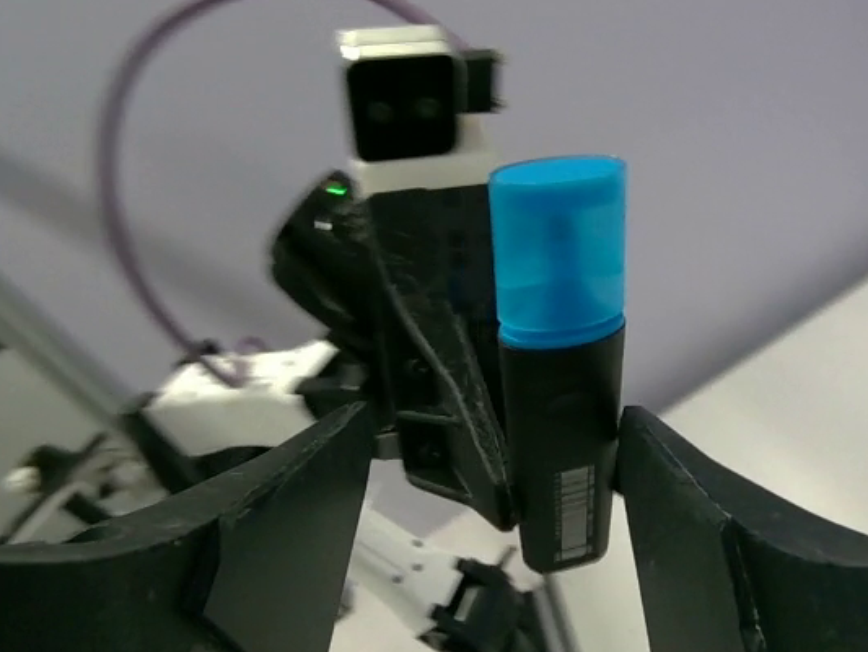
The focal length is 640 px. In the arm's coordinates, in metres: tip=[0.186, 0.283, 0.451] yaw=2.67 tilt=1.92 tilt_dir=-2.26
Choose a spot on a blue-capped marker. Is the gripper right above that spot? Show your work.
Blue-capped marker: at (556, 207)
Going straight down, the gripper lands at: (530, 471)
Error right in the picture ≈ 0.038 m
Error up in the picture ≈ -0.011 m (measured in the arm's xy plane; from this camera angle, the point appears above the landing spot)
Picture right, in the arm's axes = (cos(yaw), sin(yaw)) = (cos(2.67), sin(2.67)) = (-0.891, 0.454)
Picture up, in the arm's axes = (-sin(yaw), cos(yaw)) = (-0.454, -0.891)
Move = error right × picture right + error up × picture up = 0.038 × (-0.891, 0.454) + (-0.011) × (-0.454, -0.891) = (-0.029, 0.027) m
Goal = tip + move = (0.186, 0.283) + (-0.029, 0.027) = (0.157, 0.310) m
Distance to move = √((-0.029)² + 0.027²) = 0.040 m
Lined up (within 0.02 m)? 0.040 ≥ 0.02, so no
